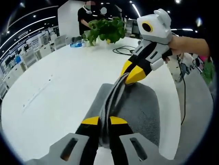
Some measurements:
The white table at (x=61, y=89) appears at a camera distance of 0.240 m.
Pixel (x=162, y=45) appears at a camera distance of 0.111 m.
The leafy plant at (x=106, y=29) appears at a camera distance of 0.443 m.
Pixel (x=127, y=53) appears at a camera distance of 0.525 m.
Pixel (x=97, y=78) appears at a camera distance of 0.288 m.
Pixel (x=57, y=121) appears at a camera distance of 0.149 m.
